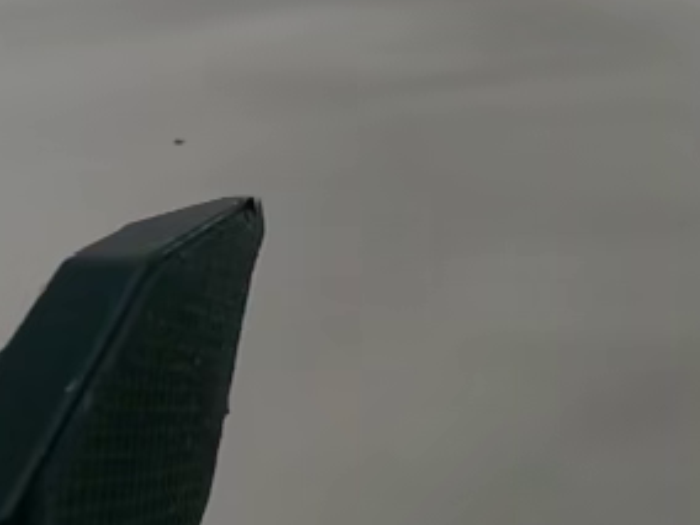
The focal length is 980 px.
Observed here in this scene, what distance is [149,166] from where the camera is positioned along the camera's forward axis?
0.282m

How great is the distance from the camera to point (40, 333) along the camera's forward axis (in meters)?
0.073

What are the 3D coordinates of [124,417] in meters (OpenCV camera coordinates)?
(-0.015, 0.011, 0.072)

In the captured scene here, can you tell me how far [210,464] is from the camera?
0.091 metres

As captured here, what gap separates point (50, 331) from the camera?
73 millimetres

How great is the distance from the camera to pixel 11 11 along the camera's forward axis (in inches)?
14.69

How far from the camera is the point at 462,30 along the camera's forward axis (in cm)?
31.8

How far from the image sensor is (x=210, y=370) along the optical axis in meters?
0.090

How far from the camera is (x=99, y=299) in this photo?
0.076 meters

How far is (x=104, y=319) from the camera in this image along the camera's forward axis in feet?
0.242
